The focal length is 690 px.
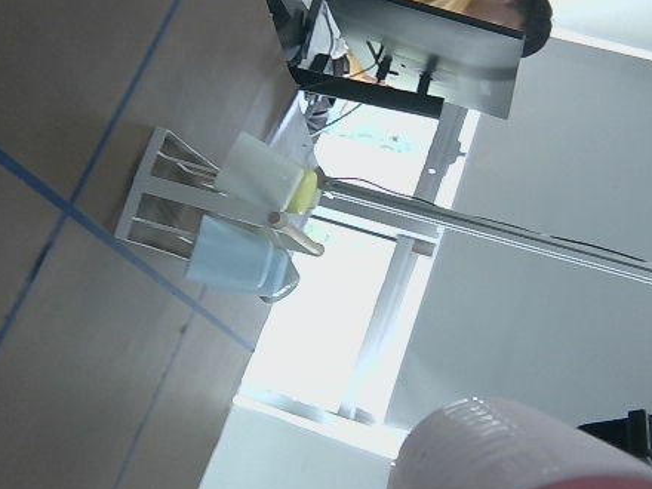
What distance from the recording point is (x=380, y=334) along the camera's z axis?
2.764m

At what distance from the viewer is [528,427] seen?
0.654 feet

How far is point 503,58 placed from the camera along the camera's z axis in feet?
3.482

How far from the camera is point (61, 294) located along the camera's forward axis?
692 mm

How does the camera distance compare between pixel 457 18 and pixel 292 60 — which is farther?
pixel 292 60

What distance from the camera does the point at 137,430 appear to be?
3.185 ft

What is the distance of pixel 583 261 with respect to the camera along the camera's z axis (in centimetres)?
136.2

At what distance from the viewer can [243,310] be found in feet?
4.129

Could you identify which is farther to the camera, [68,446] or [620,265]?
[620,265]

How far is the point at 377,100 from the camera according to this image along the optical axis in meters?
1.254

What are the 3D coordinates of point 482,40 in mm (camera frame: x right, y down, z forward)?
(233, -304, 1012)

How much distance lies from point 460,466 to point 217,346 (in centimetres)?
102.0

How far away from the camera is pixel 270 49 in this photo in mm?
1009

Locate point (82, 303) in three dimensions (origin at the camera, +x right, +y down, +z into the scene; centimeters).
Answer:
(-25.6, 6.1, 73.5)

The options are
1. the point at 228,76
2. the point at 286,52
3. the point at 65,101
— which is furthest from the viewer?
the point at 286,52

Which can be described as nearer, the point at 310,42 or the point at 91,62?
the point at 91,62

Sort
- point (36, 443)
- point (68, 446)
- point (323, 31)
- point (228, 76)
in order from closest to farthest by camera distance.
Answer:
point (36, 443) → point (68, 446) → point (228, 76) → point (323, 31)

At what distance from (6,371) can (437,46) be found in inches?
31.07

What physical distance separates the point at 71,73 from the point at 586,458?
0.557 m

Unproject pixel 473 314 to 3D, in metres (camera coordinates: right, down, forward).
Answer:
(0.554, 0.264, 2.578)

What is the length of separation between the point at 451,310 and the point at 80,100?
6.960 ft

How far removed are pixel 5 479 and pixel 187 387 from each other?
0.426 meters

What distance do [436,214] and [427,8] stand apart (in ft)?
1.707
